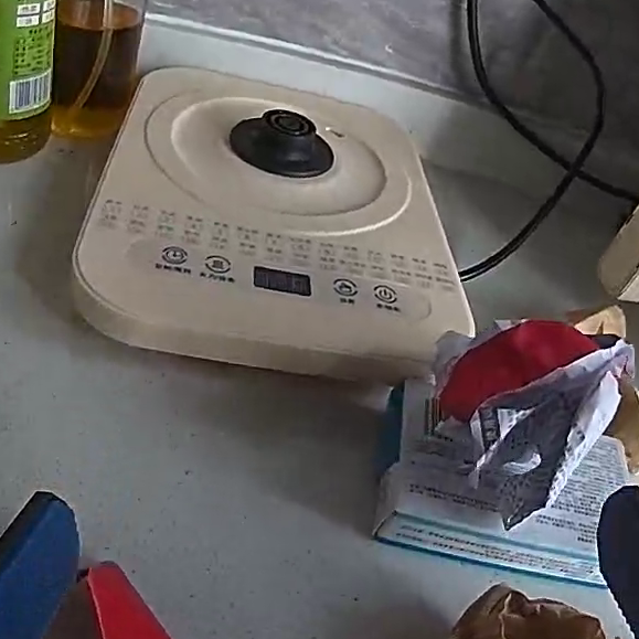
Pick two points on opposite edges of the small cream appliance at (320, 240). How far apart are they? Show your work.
True span: about 17.0 cm
Edges: (95, 192), (456, 269)
Apparent span = sqrt((456 - 95)^2 + (269 - 192)^2) = 369 px
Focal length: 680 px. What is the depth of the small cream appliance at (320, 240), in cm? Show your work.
Depth = focal length * true span / apparent span = 680 * 17.0 / 369 = 31.3 cm
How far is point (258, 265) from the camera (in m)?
0.280
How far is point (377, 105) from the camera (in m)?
0.432
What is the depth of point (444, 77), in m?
0.434
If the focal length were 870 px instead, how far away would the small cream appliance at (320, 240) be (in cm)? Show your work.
Depth = focal length * true span / apparent span = 870 * 17.0 / 369 = 40.1 cm
